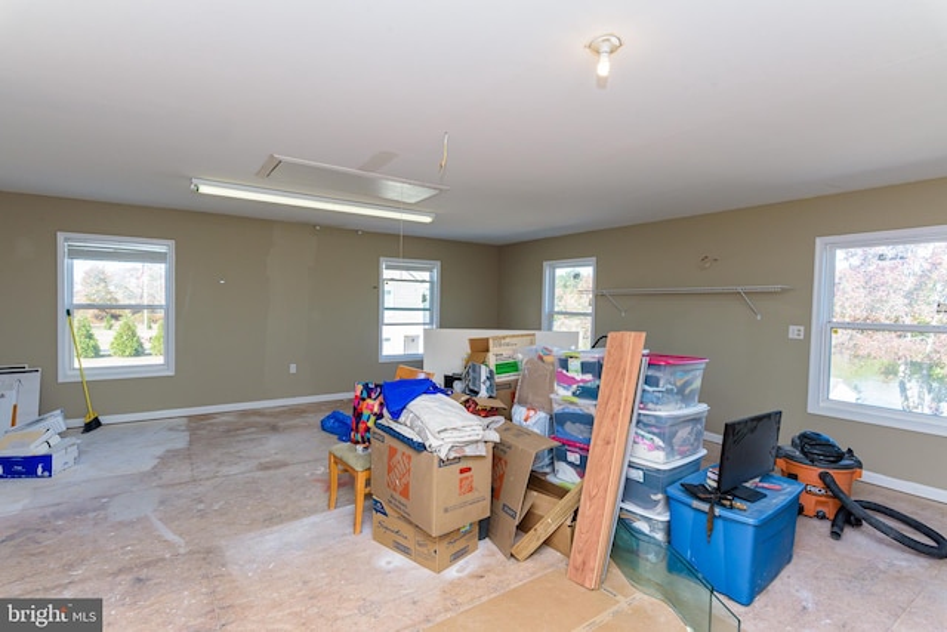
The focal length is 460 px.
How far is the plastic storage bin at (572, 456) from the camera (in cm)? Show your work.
Endpoints: (570, 440), (570, 482)
Physical size ≈ 25.6 cm
Size in the image = 482 − 440 = 42 px
Distance = focal length × physical size ÷ size in the image = 460 × 25.6 ÷ 42 = 280.4 cm
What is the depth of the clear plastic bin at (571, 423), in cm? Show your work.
Endpoints: (573, 397), (573, 442)
Physical size ≈ 27.1 cm
Size in the image = 442 − 397 = 45 px
Distance = focal length × physical size ÷ size in the image = 460 × 27.1 ÷ 45 = 277.0 cm
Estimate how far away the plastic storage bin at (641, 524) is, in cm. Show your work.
Endpoints: (619, 517), (668, 526)
Physical size ≈ 27.7 cm
Size in the image = √((668 − 619)² + (526 − 517)²) = 50 px
Distance = focal length × physical size ÷ size in the image = 460 × 27.7 ÷ 50 = 254.8 cm
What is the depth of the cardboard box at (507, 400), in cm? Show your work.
Endpoints: (515, 375), (506, 419)
Physical size ≈ 33.5 cm
Size in the image = √((515 − 506)² + (419 − 375)²) = 45 px
Distance = focal length × physical size ÷ size in the image = 460 × 33.5 ÷ 45 = 342.4 cm
